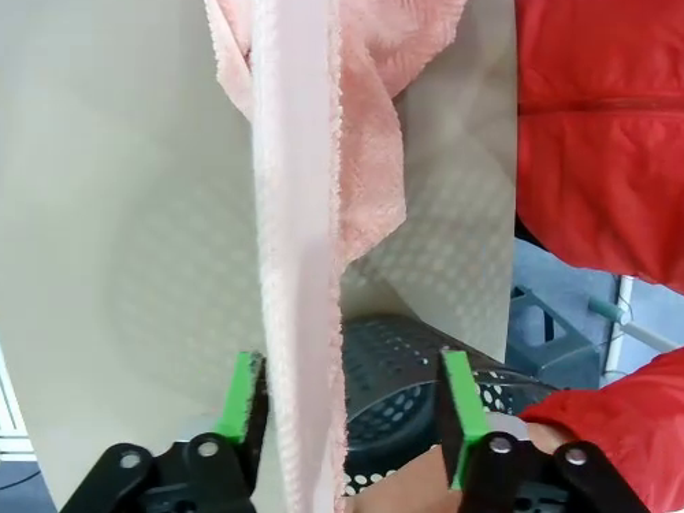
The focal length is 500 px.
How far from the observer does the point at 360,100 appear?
0.39m

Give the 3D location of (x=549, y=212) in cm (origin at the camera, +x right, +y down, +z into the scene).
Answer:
(24.1, -5.0, 54.0)

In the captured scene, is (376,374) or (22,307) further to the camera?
(22,307)

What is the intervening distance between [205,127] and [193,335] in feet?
0.70

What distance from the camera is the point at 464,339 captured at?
58.7 centimetres

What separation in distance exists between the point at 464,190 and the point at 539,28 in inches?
8.13

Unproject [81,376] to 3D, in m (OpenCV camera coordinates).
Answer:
(-0.283, 0.132, 0.476)

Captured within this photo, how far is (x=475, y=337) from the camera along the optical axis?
591 mm

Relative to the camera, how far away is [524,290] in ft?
5.40

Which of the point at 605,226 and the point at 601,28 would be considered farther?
the point at 605,226

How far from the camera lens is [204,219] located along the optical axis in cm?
47.2

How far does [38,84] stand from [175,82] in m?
0.14

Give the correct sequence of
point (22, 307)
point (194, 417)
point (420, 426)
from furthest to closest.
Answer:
1. point (420, 426)
2. point (194, 417)
3. point (22, 307)

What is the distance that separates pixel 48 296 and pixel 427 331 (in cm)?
38.4

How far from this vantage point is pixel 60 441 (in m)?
0.48

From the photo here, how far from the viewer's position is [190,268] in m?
0.48

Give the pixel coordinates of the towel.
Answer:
[298, 188]

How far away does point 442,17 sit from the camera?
417mm
